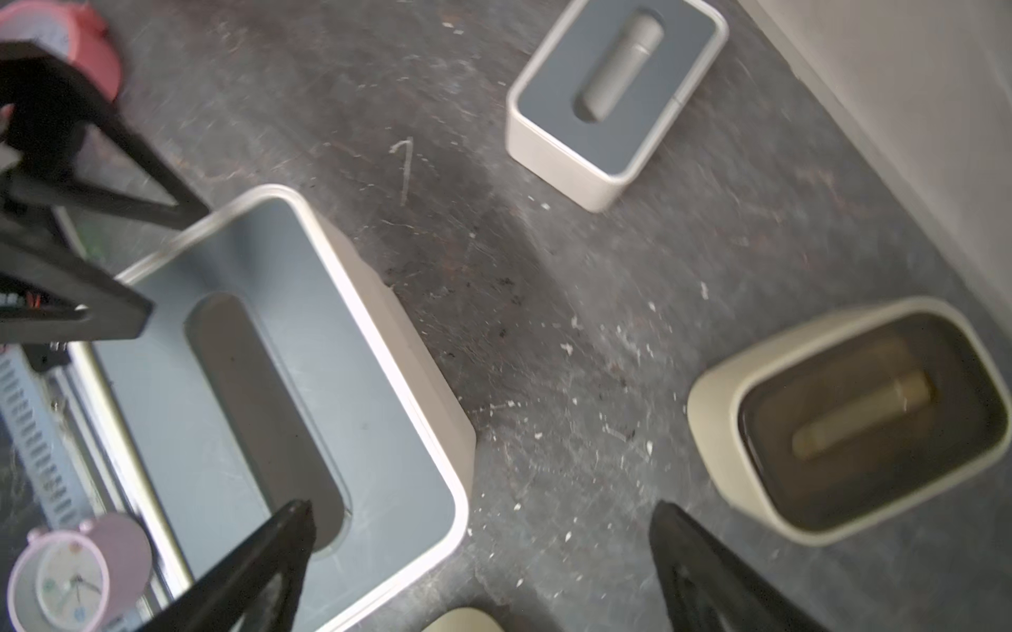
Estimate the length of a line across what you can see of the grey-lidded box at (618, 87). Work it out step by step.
True size ≈ 13.0 cm
Endpoints: (545, 39), (671, 123)
Apparent size = √((671 − 545)² + (123 − 39)²) = 151 px
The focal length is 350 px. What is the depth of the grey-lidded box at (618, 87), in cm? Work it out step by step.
Depth = focal length × true size / apparent size = 350 × 13.0 / 151 = 30.1 cm
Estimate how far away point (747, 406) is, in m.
0.26
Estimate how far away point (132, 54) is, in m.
0.38
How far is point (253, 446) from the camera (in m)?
0.16
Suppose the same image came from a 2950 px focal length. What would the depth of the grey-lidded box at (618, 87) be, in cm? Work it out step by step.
Depth = focal length × true size / apparent size = 2950 × 13.0 / 151 = 254.0 cm
